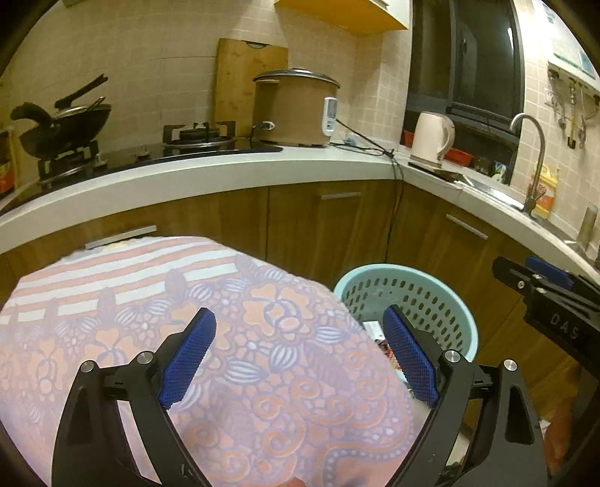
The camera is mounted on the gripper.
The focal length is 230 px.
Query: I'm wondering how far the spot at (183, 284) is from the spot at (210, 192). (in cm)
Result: 17.8 centimetres.
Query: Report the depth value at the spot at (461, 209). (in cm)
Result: 51.4 centimetres.
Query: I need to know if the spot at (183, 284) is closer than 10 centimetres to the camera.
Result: No.
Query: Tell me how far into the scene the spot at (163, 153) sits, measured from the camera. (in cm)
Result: 41.5 centimetres.
